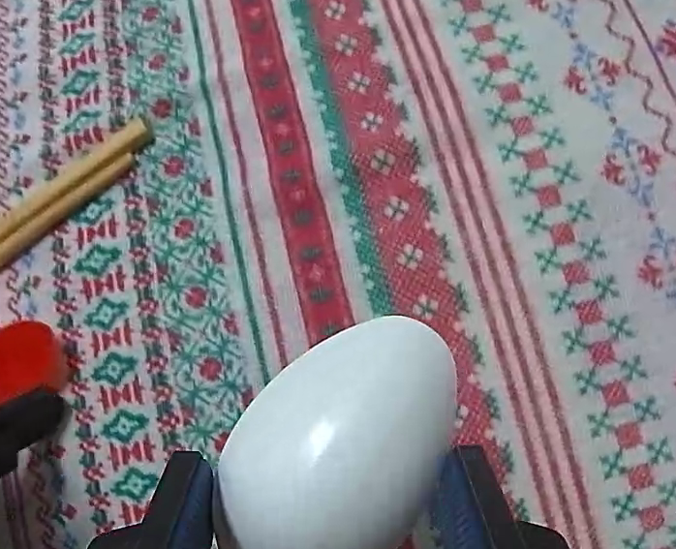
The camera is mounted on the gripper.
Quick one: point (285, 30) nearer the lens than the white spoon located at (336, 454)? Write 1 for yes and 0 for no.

0

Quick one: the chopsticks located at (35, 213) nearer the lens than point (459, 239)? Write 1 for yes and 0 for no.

0

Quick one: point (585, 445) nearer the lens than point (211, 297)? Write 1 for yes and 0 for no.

1

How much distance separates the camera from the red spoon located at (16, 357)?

18.7 cm.

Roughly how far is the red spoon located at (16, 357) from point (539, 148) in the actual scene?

17.2 cm.

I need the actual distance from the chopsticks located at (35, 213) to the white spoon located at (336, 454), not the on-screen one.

15.1 cm.

